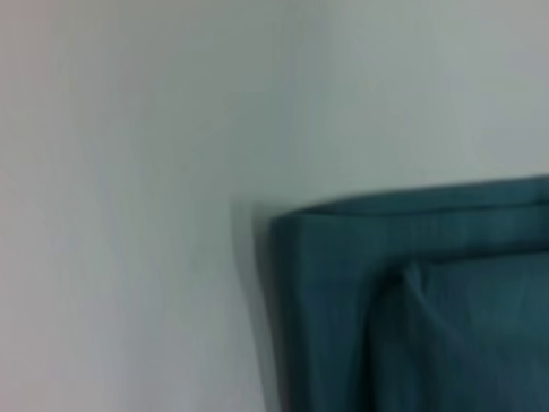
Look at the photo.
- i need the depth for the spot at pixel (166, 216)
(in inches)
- 7.1 inches
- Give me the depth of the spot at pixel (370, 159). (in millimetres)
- 231 millimetres
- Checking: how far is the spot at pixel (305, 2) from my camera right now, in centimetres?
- 21.8 centimetres
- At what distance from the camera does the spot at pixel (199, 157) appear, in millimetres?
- 185 millimetres
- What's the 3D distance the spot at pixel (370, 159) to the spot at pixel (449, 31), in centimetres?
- 7.5 centimetres
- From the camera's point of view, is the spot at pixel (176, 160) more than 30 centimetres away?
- no
